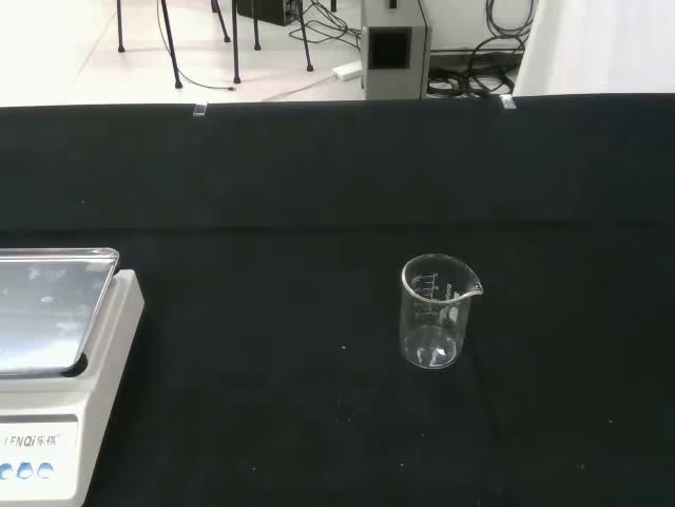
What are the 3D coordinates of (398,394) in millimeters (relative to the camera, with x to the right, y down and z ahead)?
(55, 134, 618)

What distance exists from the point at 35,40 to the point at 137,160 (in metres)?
2.299

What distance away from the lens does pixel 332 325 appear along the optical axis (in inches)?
26.94

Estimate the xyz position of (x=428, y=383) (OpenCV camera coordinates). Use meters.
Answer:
(0.086, 0.126, 0.628)

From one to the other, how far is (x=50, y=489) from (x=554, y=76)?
1418mm

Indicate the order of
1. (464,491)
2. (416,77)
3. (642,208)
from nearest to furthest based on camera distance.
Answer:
(464,491)
(642,208)
(416,77)

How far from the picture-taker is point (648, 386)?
0.630 m

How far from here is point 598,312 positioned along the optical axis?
704 mm

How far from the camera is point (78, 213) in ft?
2.709

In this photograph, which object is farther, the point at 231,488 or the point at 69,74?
the point at 69,74

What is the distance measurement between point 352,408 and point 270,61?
90.00 inches

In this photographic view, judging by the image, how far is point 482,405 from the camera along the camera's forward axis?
2.004 ft

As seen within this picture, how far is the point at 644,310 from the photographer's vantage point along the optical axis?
2.320 feet

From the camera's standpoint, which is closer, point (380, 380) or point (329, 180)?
point (380, 380)

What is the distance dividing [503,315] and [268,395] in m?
0.268

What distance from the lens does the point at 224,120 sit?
1.006 m

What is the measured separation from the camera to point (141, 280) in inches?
28.90

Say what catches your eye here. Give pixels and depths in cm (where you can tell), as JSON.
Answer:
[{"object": "beaker", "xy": [435, 326]}, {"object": "scale", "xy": [46, 358], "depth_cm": 54.8}]
